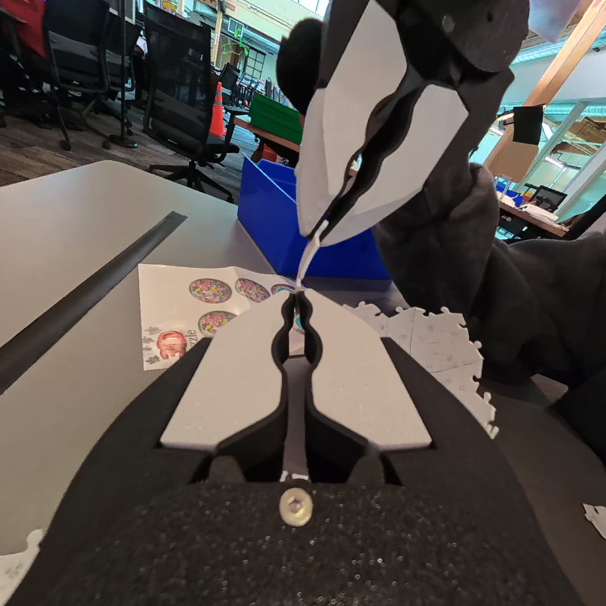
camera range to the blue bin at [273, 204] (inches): 15.3
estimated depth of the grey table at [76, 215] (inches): 13.1
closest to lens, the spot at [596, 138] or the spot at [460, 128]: spot at [460, 128]
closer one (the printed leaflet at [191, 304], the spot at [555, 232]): printed leaflet at [191, 304]
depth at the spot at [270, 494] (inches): 1.9
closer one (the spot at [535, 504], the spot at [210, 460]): spot at [210, 460]
